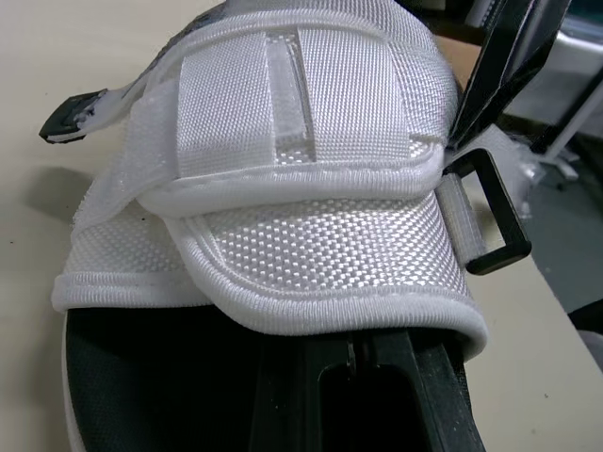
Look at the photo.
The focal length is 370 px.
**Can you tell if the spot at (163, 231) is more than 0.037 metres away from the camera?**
yes

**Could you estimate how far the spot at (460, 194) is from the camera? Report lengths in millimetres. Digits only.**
85

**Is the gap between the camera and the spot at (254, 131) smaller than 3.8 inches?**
yes

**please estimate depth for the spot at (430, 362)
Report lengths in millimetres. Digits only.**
60

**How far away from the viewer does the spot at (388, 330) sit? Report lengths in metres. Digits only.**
0.061

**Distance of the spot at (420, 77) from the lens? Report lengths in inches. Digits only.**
3.1

